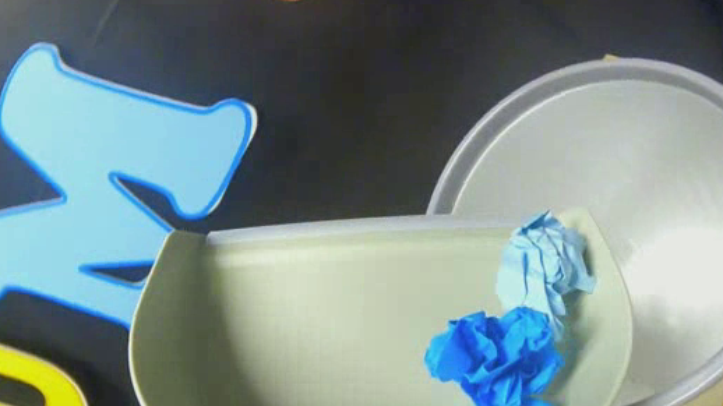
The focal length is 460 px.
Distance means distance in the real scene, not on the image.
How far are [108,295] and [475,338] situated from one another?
1.397 feet

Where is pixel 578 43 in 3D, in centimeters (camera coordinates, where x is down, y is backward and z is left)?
(-22.2, -44.0, -23.6)

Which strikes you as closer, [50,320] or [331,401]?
[331,401]

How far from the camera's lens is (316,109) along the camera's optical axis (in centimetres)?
42.2

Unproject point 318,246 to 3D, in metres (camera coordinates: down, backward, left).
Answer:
(0.022, -0.198, 0.019)

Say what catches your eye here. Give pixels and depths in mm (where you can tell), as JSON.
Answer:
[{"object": "dustpan", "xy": [307, 362], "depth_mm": 165}, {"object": "garbage bin", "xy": [686, 208]}]

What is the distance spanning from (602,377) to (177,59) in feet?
1.328

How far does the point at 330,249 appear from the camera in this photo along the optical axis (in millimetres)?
197

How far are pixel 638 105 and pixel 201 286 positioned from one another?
280 mm

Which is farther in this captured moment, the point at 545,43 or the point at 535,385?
the point at 545,43

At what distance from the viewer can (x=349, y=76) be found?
415mm

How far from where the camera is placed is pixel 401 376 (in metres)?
0.156

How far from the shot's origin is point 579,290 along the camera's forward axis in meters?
0.167

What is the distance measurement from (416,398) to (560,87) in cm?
24.9

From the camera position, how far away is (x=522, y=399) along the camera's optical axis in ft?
0.442

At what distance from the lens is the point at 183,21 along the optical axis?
0.350 meters

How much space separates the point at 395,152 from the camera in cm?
46.3

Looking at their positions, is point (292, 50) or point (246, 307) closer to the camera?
point (246, 307)
